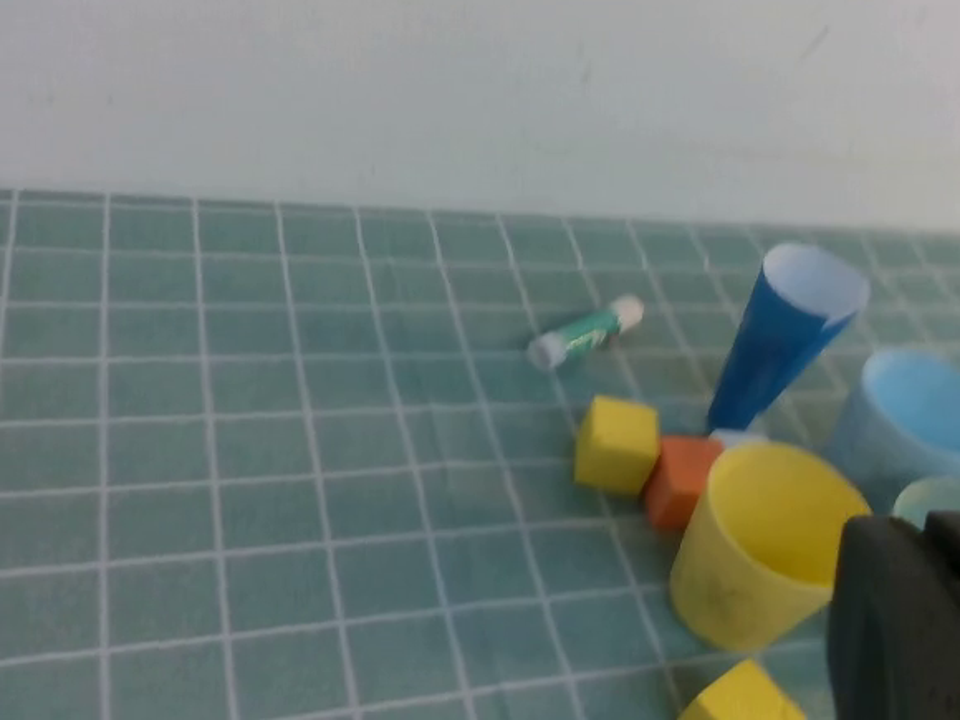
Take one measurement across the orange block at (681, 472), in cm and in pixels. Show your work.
Actual span ≈ 5.0 cm
Edges: (664, 528), (693, 437)
Apparent span = √((693 - 664)² + (528 - 437)²) = 96 px
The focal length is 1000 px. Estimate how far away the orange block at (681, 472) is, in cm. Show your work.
Distance from the camera = focal length · actual span / apparent span = 1000 · 5.0 / 96 = 52.1 cm
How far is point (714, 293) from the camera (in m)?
0.709
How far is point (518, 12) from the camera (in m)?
0.602
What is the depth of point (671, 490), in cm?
50.9
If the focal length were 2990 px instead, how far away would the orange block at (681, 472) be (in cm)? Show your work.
Distance from the camera = focal length · actual span / apparent span = 2990 · 5.0 / 96 = 155.7 cm
